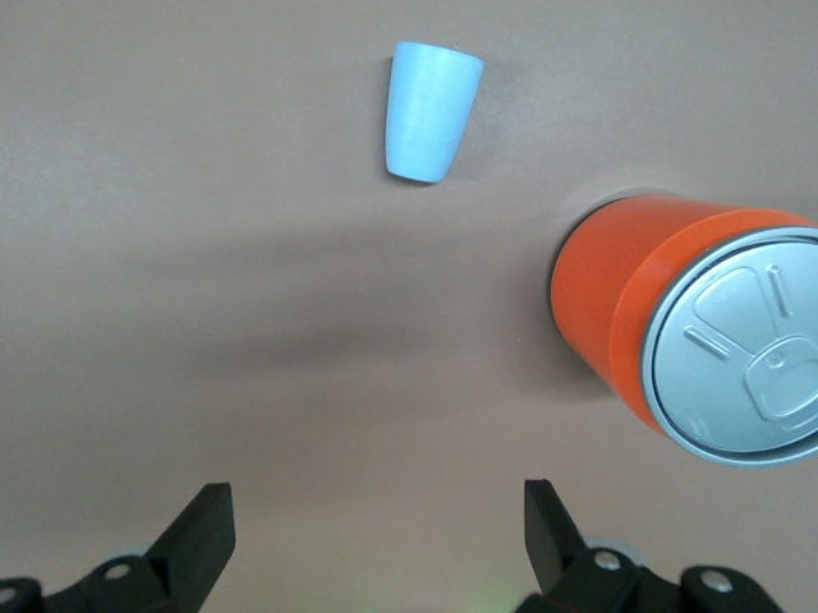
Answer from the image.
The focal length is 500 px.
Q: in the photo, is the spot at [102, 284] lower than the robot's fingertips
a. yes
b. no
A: b. no
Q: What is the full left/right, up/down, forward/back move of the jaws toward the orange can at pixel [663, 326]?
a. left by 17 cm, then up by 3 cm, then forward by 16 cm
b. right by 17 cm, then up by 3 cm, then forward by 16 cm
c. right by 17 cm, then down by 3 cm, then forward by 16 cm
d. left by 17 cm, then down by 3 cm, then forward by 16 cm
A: b. right by 17 cm, then up by 3 cm, then forward by 16 cm
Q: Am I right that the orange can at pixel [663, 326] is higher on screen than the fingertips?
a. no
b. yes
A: b. yes
